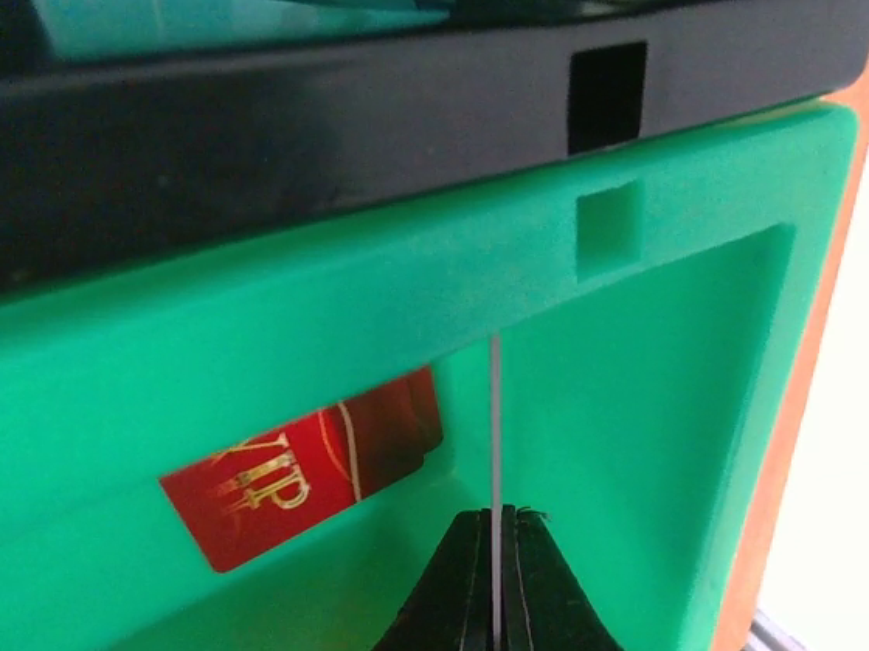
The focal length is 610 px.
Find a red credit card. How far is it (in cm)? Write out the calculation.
Position in the image: (264, 490)
Edge pixels: (187, 527), (437, 413)
Apparent size = √((437 − 187)² + (527 − 413)²) = 275 px
Physical size ≈ 6.0 cm
Distance from the camera = focal length × physical size / apparent size = 610 × 6.0 / 275 = 13.3 cm
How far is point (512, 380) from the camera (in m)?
0.110
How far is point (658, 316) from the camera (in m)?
0.078
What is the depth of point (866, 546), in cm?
34.5
